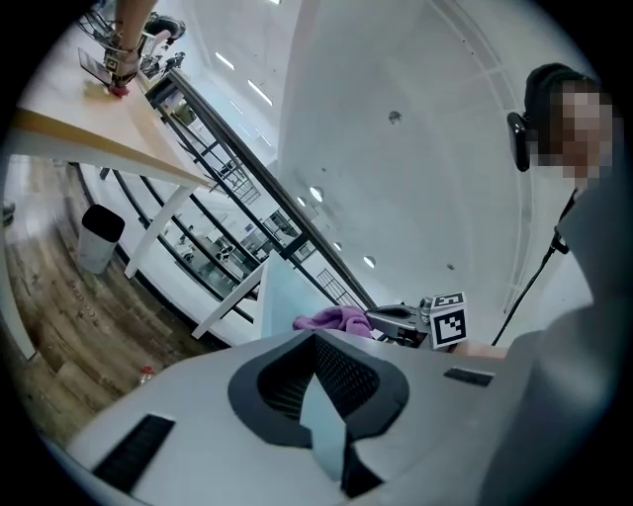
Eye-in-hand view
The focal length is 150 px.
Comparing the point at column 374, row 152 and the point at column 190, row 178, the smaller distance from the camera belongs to the point at column 190, row 178.
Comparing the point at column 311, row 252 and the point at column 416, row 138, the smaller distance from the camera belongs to the point at column 416, row 138.
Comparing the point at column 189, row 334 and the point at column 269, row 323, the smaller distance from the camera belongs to the point at column 269, row 323.
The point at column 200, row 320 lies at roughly 757 millimetres from the camera.
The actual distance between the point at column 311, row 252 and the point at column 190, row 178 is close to 7801 millimetres.
